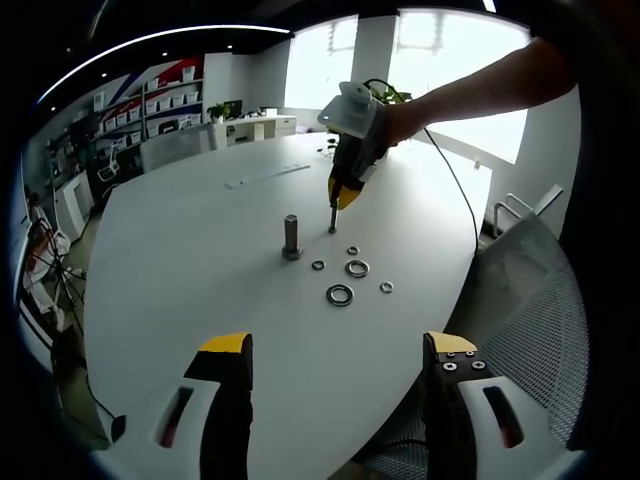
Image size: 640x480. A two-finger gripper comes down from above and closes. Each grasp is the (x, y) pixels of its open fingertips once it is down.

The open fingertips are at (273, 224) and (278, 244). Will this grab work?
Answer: No

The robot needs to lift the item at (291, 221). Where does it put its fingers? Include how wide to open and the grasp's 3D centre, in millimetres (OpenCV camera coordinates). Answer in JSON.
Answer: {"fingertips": [[283, 243], [298, 227]], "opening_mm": 47, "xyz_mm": [-58, -14, 310]}

